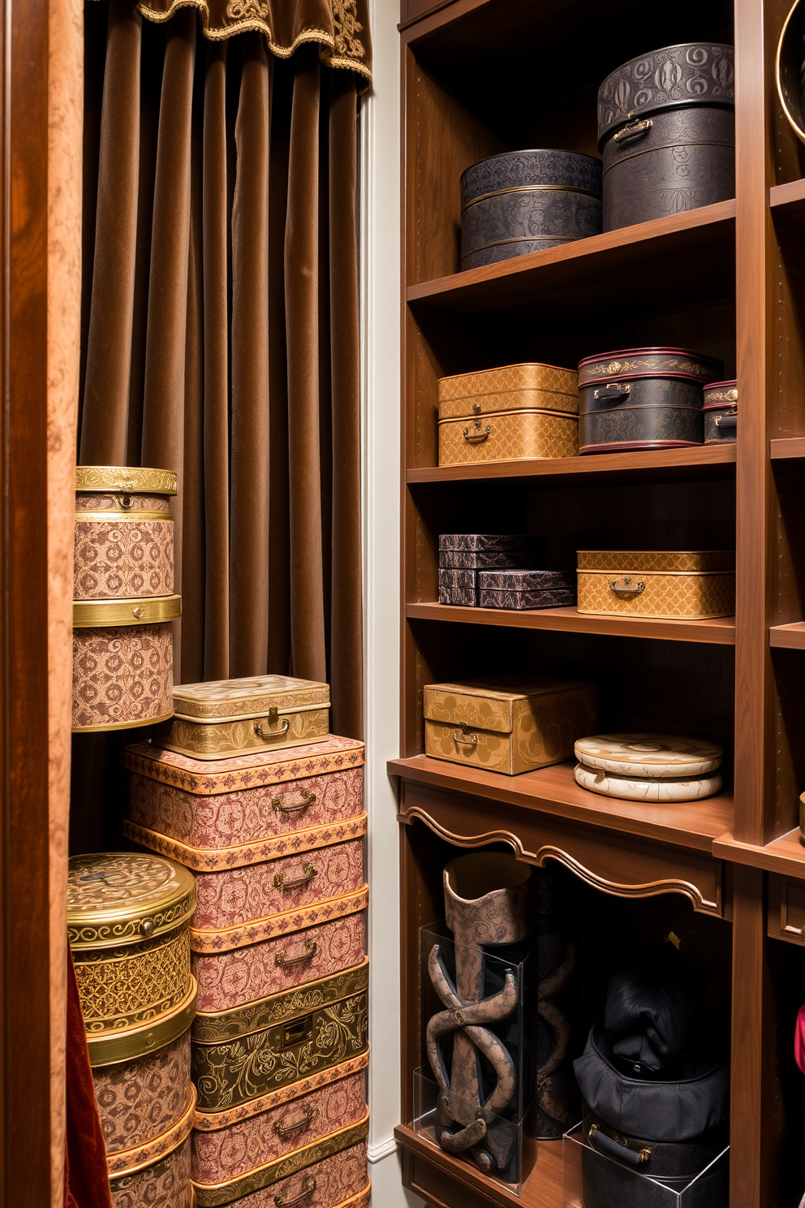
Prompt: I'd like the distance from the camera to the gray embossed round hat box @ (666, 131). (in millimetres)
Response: Its depth is about 2194 millimetres.

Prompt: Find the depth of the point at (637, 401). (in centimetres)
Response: Looks like 227.4 centimetres.

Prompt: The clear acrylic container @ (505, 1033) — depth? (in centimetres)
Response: Approximately 246.5 centimetres.

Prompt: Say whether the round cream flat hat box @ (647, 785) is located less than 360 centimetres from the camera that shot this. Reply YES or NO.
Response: YES.

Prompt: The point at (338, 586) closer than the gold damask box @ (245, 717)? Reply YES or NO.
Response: NO.

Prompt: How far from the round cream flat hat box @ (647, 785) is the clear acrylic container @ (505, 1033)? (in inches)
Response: Approximately 25.3 inches.

